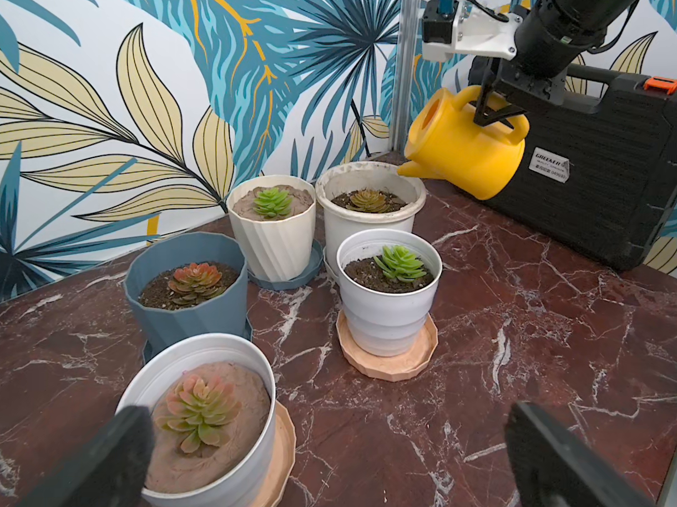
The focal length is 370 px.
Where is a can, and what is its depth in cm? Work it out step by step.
Location: (465, 146)
Endpoints: (413, 121), (522, 156)
Apparent size = √((522 - 413)² + (156 - 121)²) = 114 px
Physical size ≈ 13.8 cm
Depth = focal length · physical size / apparent size = 370 · 13.8 / 114 = 44.8 cm
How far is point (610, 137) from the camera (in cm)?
58.0
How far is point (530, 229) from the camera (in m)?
0.736
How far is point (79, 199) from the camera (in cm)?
60.7
